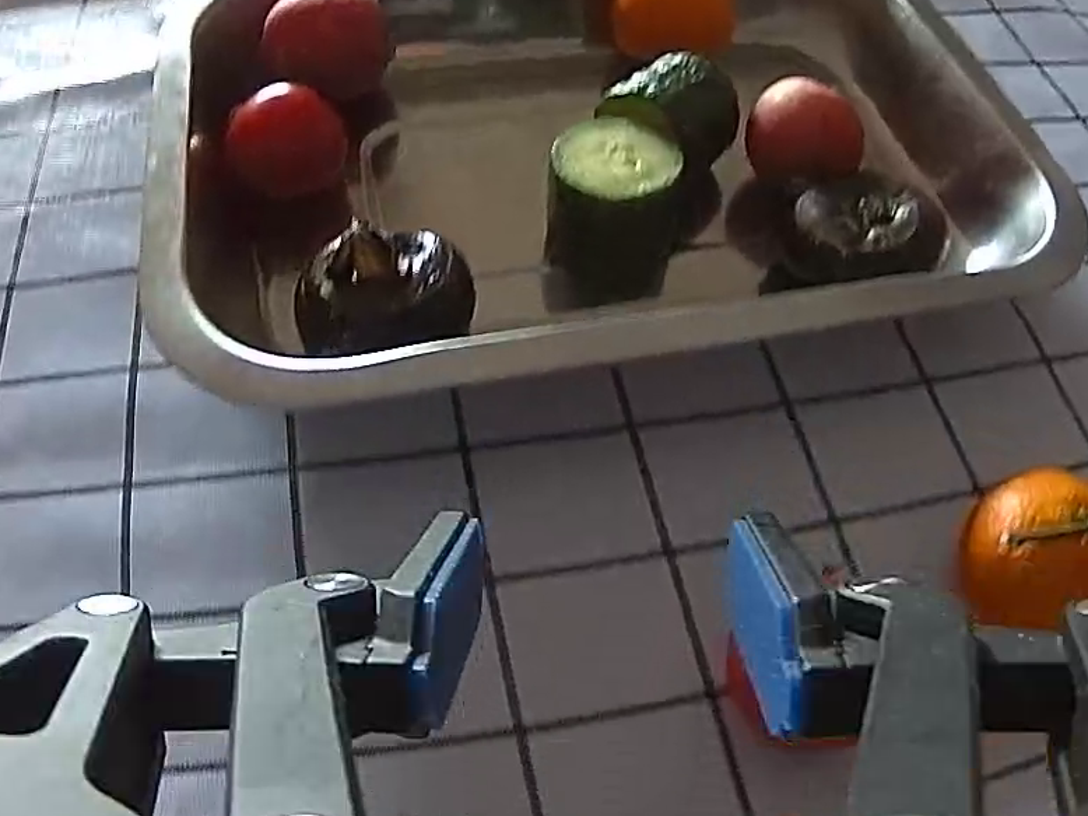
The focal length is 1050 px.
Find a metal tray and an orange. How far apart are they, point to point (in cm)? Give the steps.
Metal tray: at (501, 65), depth ≈ 34.5 cm
Orange: at (664, 2), depth ≈ 32.9 cm
Gap in the image plane ≈ 5.7 cm
Depth gap = 34.5 − 32.9 = 1.6 cm
Distance = √(gap in the image plane² + depth gap²) = √(5.7² + 1.6²) = 5.9 cm
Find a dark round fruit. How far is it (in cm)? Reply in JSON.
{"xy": [284, 135], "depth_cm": 27.5}
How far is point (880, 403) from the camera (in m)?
0.265
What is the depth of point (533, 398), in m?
0.256
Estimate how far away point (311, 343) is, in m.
0.242
